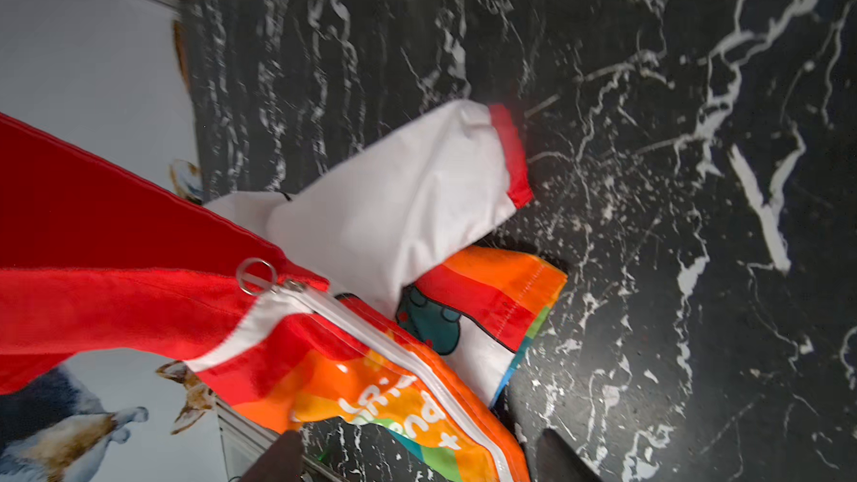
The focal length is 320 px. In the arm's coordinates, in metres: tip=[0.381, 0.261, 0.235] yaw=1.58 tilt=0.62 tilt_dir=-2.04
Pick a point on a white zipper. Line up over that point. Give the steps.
White zipper: pixel (410, 360)
Going straight down, the gripper lands at: (557, 285)
Gap right in the image ≈ -0.072 m
Gap up in the image ≈ -0.037 m
Image right, in the arm's axes = (cos(yaw), sin(yaw)) = (cos(1.58), sin(1.58)) = (-0.009, 1.000)
Image up, in the arm's axes = (-sin(yaw), cos(yaw)) = (-1.000, -0.009)
Move = gap right * image right + gap up * image up = -0.072 * (-0.009, 1.000) + (-0.037) * (-1.000, -0.009) = (0.038, -0.072) m
Goal = tip + move = (0.381, 0.261) + (0.038, -0.072) = (0.419, 0.189) m
Length of the move = sqrt(0.038^2 + (-0.072)^2) = 0.081 m
Lined up already (within 0.02 m)? 0.081 >= 0.02, so no
